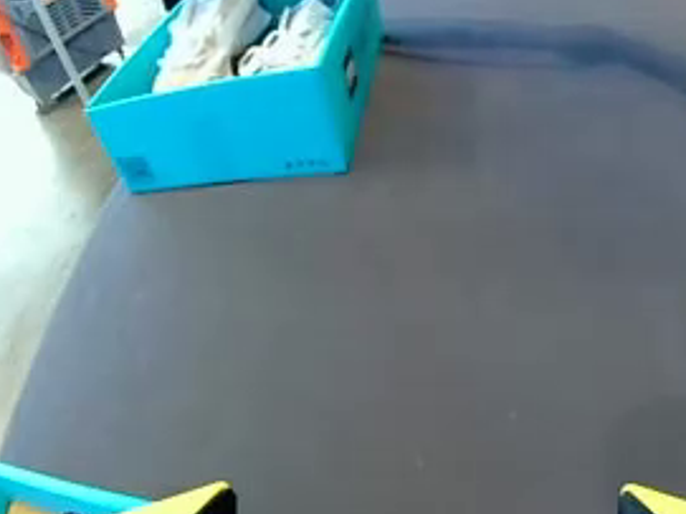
depth of point (446, 51) 745 millimeters.
depth of point (82, 41) 2867 millimeters.
depth of point (555, 431) 359 millimeters.
depth of point (332, 376) 436 millimeters.
depth of point (596, 310) 418 millimeters.
depth of point (325, 396) 425 millimeters.
What distance is there between point (446, 51) and point (332, 376)? 532 millimeters.
